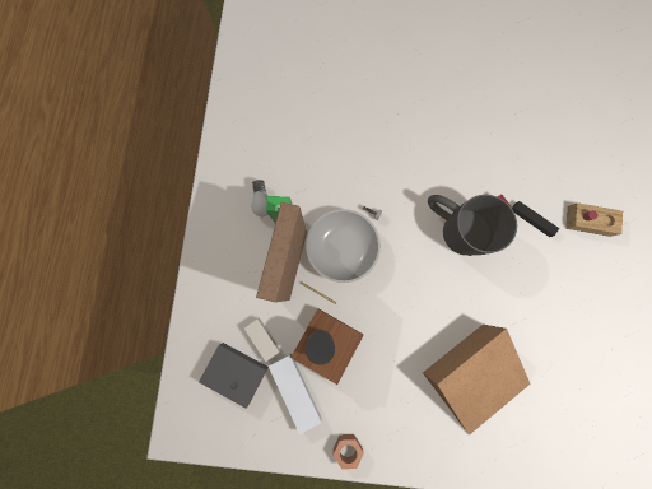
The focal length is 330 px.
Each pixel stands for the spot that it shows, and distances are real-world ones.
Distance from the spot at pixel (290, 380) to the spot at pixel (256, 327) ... 7.7 centimetres
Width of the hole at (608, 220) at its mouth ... 1.6 centimetres
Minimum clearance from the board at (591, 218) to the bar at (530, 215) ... 1.6 centimetres
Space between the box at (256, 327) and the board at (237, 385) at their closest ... 0.6 centimetres
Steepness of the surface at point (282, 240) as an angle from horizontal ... 1°
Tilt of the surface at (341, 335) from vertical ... 90°
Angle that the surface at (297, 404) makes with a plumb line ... 90°
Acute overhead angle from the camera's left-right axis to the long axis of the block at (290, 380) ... 63°
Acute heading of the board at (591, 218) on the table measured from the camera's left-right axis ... 10°
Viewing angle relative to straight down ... 9°
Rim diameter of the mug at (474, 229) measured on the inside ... 6.8 centimetres
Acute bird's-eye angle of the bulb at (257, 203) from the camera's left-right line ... 80°
